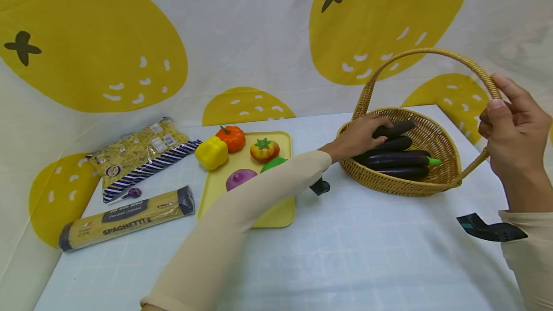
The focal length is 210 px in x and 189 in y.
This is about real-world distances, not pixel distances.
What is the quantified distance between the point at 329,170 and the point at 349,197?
0.292ft

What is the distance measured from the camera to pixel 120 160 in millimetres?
546

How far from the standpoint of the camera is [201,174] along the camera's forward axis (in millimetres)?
554

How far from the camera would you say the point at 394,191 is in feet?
1.548

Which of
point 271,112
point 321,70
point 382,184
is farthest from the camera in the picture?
point 271,112

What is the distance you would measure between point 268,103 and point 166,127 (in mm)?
309

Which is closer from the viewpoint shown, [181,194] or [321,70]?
[181,194]

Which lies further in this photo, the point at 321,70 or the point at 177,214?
the point at 321,70

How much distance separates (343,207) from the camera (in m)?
0.472

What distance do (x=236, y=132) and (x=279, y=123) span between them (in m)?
0.168

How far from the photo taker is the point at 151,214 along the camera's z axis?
1.480 ft

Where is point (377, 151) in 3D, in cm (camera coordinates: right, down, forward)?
(24.3, -1.0, 50.7)

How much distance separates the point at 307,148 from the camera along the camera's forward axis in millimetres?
589

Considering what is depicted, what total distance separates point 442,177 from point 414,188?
4.11 inches

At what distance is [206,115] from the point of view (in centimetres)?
65.3

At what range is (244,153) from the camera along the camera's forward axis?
588 mm

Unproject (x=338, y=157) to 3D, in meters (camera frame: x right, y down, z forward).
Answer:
(0.111, 0.004, 0.381)

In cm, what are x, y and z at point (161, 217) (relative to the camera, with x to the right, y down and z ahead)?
(-25.2, 15.2, 45.7)

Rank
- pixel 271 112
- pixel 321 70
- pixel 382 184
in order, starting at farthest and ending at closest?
1. pixel 271 112
2. pixel 321 70
3. pixel 382 184

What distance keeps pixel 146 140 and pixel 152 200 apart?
0.671ft

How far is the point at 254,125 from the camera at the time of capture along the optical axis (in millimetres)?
680

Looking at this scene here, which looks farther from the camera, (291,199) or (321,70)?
(321,70)

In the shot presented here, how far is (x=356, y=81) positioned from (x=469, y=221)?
0.433 meters
